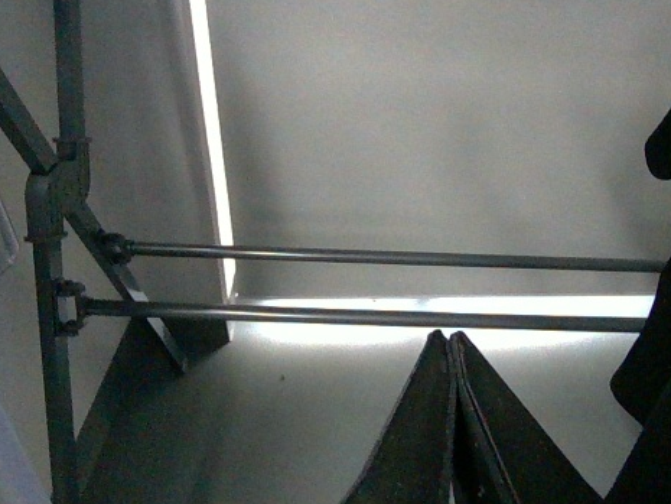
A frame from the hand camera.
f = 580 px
Camera distance of the surface at <664, 168>?
Answer:
~74.6 centimetres
Distance of the surface at <507, 394> relative to the surface at <512, 448>?
Answer:
~1.1 centimetres
If I'm looking through this camera, how far away is the surface at <67, 10>?
Answer:
~88.5 centimetres
Give me the direct distance from the surface at <664, 168> to the surface at <64, 130>.
Answer:
~91.9 centimetres
